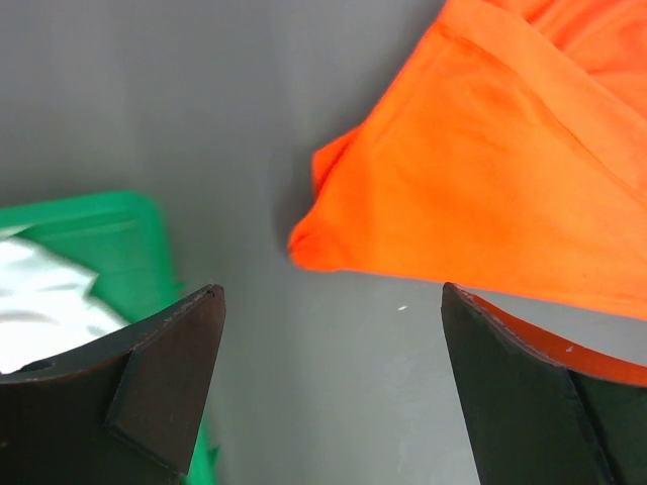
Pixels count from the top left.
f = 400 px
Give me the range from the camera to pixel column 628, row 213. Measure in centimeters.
It's 31 cm away.
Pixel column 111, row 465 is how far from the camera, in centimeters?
It's about 8 cm away.
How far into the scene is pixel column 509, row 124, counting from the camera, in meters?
That's 0.28 m.
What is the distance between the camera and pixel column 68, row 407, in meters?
Close to 0.06 m.
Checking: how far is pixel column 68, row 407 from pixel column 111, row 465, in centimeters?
Approximately 2 cm.
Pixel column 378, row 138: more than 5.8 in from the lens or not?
yes
